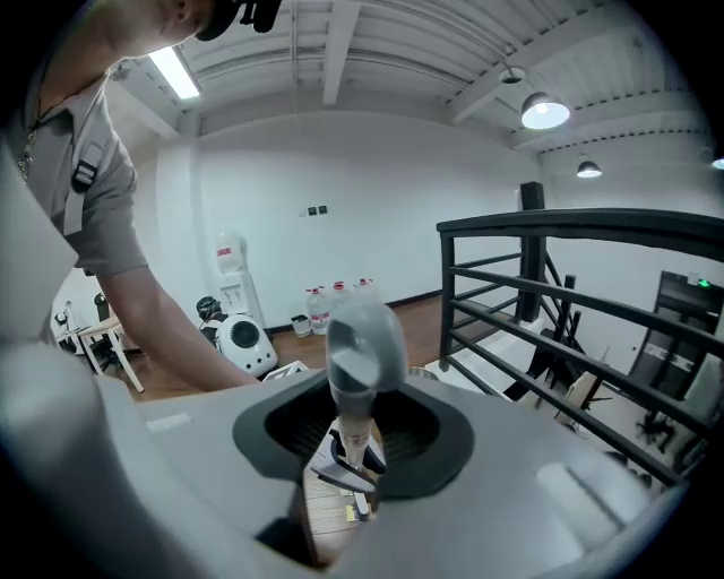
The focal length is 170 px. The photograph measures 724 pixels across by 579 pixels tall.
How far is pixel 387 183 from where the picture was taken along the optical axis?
185.6 cm

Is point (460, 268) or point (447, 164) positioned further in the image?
point (447, 164)

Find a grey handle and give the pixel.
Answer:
(363, 339)

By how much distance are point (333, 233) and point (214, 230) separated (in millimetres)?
1352

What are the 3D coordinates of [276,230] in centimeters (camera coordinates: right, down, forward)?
(-90.6, -54.6, 170.4)

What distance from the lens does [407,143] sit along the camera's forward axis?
1775 millimetres

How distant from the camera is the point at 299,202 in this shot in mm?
1697

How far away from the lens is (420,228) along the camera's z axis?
2.080 metres

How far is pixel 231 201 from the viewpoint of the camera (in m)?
1.501

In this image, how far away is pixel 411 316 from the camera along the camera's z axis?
1.963 meters

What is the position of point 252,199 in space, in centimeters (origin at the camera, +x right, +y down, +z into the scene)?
(-115.7, -87.1, 156.3)

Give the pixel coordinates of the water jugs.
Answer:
[324, 304]

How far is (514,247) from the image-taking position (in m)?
2.578

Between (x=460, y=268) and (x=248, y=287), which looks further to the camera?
(x=248, y=287)

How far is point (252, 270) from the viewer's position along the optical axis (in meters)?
1.725

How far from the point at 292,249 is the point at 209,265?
0.996m

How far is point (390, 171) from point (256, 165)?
1530 millimetres

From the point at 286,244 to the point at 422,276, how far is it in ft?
5.705

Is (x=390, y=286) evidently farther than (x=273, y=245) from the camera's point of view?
Yes
